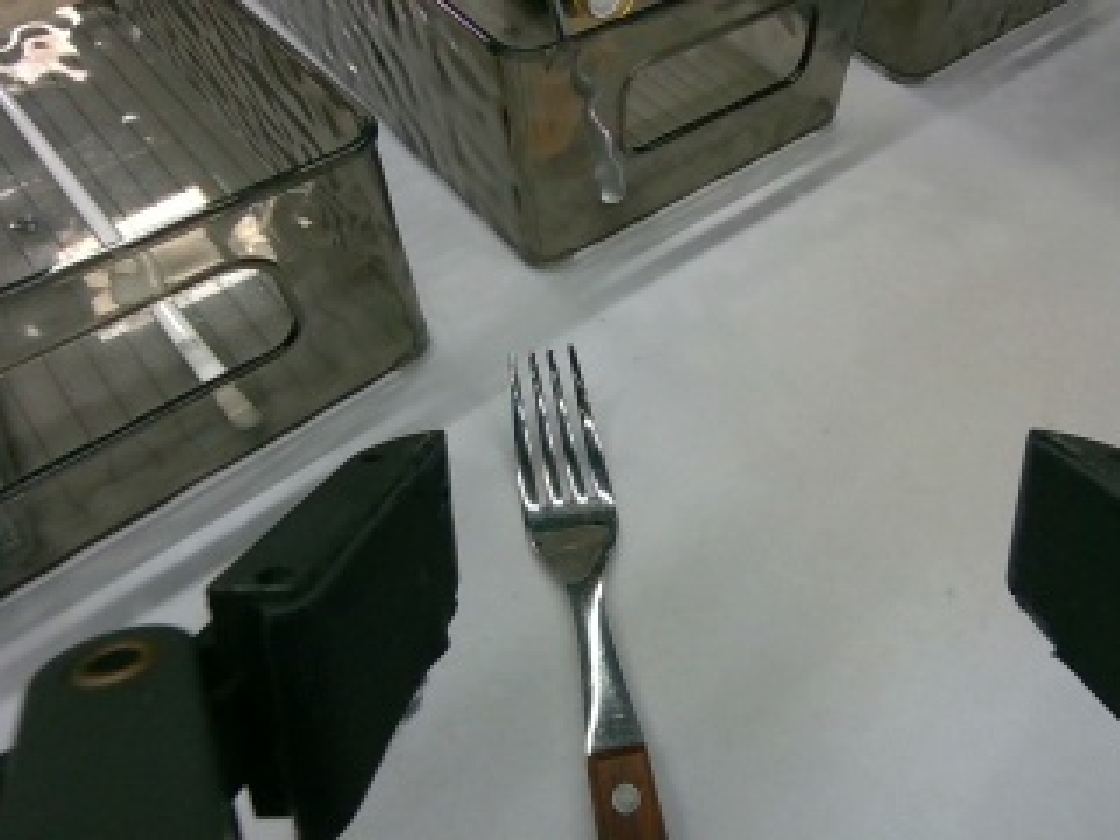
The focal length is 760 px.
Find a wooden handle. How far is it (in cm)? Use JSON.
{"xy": [621, 778], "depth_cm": 16.0}
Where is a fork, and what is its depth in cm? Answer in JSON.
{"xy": [568, 512], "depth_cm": 20.0}
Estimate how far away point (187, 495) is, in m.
0.20
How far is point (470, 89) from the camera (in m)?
0.22
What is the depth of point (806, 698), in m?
0.18
